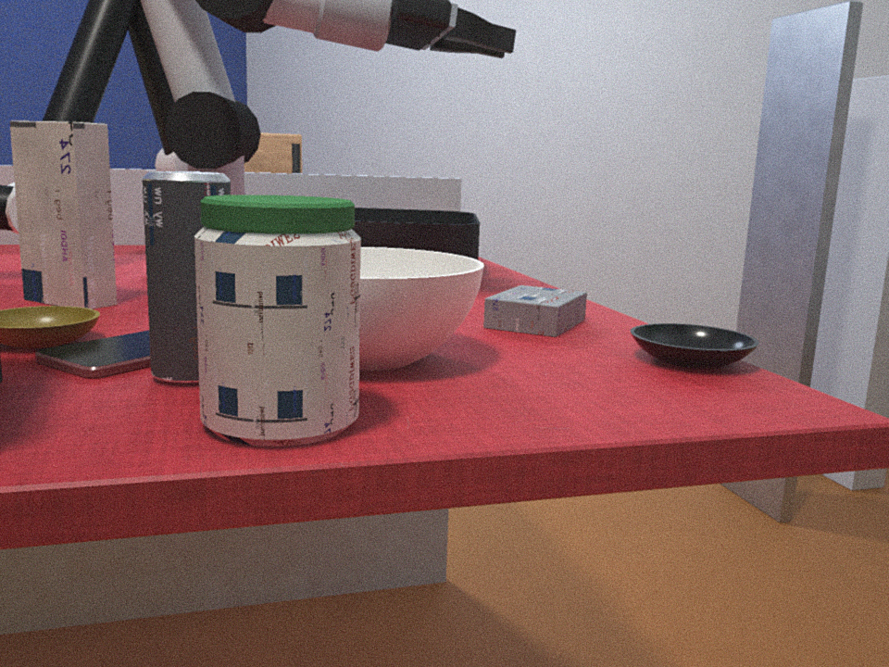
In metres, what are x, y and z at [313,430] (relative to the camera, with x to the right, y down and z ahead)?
(-0.068, 0.050, 0.412)

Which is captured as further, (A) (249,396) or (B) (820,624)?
(B) (820,624)

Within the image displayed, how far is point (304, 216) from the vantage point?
0.389 m

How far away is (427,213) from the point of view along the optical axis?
1.203 meters

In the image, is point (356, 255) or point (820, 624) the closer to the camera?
point (356, 255)

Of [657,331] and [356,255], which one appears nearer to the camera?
[356,255]

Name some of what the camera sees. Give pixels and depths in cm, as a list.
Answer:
- bowl (694, 340): 65.7 cm
- box (64, 213): 72.3 cm

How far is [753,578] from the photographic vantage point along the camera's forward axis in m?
1.577

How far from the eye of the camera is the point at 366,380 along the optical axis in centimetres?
54.0

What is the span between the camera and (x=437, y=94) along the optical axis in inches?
140.74

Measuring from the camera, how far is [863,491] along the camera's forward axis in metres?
2.028

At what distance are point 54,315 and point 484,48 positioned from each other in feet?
1.545

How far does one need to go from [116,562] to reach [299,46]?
10.231 ft

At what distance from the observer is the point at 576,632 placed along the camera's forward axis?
4.512 feet

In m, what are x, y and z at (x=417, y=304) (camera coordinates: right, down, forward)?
(-0.018, -0.019, 0.518)

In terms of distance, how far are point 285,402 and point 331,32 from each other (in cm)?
45.1

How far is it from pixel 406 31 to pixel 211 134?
21.3 centimetres

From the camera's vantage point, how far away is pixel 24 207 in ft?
2.450
